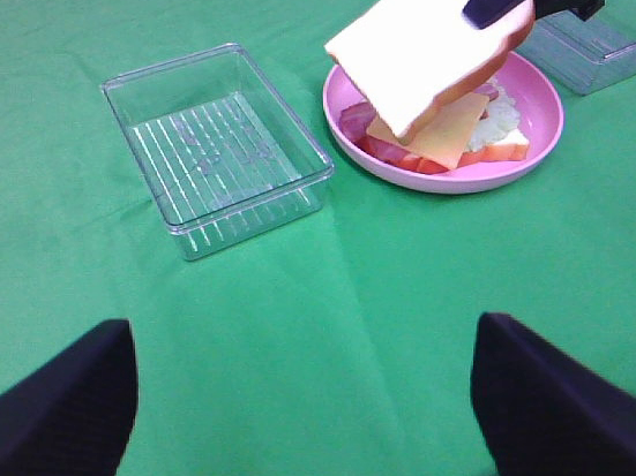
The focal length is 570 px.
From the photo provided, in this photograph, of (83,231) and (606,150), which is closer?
(83,231)

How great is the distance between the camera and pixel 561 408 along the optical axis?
0.290 ft

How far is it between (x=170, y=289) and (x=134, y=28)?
1.180ft

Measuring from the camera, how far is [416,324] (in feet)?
1.328

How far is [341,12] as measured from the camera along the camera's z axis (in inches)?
25.73

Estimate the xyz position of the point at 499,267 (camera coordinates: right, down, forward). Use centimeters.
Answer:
(13.6, 2.2, 43.5)

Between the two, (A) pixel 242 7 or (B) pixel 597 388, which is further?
(A) pixel 242 7

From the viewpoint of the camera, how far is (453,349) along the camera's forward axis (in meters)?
0.394

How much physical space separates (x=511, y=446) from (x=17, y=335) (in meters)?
0.377

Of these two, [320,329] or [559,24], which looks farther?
[559,24]

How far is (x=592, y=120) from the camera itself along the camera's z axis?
0.540 m

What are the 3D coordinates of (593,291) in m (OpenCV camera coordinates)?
(0.200, 0.038, 0.425)

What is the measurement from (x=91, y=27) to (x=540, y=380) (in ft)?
2.175

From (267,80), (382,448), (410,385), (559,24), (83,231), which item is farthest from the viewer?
(559,24)

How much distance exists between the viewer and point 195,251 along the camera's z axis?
0.432m

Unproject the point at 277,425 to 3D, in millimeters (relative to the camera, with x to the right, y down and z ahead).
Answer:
(-25, 116, 360)

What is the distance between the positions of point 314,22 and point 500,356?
0.596 m

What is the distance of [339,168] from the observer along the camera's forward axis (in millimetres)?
496

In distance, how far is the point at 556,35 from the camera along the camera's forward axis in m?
0.561

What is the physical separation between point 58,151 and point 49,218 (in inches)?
3.11

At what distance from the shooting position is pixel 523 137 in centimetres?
48.9

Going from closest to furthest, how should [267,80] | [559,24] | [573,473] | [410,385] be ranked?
1. [573,473]
2. [410,385]
3. [267,80]
4. [559,24]

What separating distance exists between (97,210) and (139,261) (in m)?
0.067
